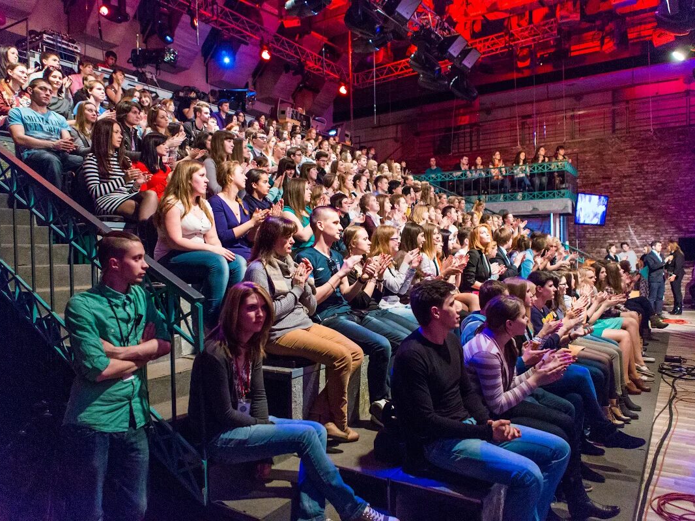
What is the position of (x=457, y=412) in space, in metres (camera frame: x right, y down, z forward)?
(0.50, 0.70, 2.39)

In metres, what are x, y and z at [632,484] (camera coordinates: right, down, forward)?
(1.69, 1.34, 3.10)

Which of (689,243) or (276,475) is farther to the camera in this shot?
(689,243)

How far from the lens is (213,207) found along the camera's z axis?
3.76 metres

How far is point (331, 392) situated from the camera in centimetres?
296

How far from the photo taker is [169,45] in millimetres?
12637

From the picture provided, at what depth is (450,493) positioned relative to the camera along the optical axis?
2.20 meters

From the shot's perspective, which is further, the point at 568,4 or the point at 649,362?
the point at 568,4

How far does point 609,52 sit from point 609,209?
13.8ft

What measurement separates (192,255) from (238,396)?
1.16m

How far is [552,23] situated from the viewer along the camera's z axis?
41.4 ft

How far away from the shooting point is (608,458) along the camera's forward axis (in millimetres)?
3522

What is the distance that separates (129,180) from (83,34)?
9.10 meters

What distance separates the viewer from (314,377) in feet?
9.86

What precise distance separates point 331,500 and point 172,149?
140 inches

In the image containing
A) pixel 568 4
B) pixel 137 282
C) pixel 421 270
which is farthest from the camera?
pixel 568 4

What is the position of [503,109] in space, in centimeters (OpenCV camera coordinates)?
(468, -455, 1571)

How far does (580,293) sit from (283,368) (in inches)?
152

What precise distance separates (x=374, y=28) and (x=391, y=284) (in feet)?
19.8

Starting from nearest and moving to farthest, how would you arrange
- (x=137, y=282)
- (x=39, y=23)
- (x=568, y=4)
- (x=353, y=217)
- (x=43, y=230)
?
(x=137, y=282), (x=43, y=230), (x=353, y=217), (x=39, y=23), (x=568, y=4)

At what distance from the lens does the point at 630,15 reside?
13.0 metres

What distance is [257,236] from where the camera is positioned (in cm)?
300
